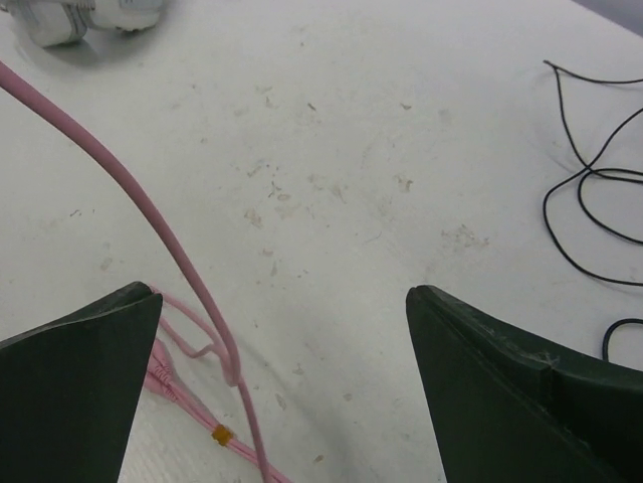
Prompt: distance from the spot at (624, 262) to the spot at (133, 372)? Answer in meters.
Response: 0.374m

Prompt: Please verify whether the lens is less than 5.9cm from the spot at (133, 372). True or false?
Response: false

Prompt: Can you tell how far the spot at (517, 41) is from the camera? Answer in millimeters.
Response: 489mm

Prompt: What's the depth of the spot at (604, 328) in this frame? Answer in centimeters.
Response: 32.7cm

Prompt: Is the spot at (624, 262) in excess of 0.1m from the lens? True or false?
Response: true

